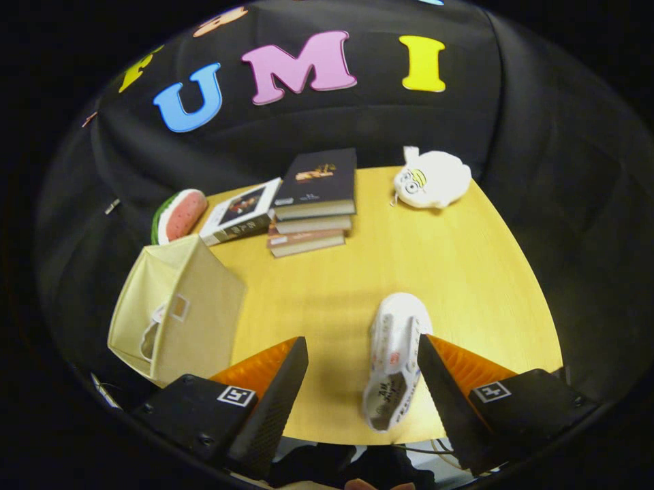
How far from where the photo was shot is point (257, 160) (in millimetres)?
765

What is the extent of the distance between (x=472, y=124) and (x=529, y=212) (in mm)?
453

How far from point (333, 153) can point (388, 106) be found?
296 mm

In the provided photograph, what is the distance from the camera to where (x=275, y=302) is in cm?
41.0

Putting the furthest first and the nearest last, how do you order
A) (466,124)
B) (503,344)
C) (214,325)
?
(466,124) > (214,325) > (503,344)

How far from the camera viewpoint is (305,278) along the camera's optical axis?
1.420ft

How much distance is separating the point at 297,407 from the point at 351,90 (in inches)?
35.88

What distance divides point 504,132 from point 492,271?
2.264 feet

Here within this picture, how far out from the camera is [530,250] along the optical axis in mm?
628

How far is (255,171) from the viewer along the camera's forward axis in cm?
80.4

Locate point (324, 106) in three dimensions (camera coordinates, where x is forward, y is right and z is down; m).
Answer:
(0.599, -0.031, -0.519)

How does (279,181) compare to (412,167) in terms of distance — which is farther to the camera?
(279,181)

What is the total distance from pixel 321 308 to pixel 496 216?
45.2 cm

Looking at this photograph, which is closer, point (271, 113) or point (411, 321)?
point (411, 321)

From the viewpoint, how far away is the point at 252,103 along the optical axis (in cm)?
58.0

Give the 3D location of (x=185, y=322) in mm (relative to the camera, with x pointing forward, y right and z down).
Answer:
(261, -214, 125)

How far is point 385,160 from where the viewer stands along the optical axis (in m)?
0.745

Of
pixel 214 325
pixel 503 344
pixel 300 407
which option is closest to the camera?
pixel 503 344

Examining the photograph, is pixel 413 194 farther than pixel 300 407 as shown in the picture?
Yes

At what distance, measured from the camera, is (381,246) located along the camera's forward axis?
0.441 metres

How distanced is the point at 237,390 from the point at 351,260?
37.8 cm

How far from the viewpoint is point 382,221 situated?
0.489m

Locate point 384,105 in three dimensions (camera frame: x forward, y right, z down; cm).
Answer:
(57.9, 16.3, -52.8)
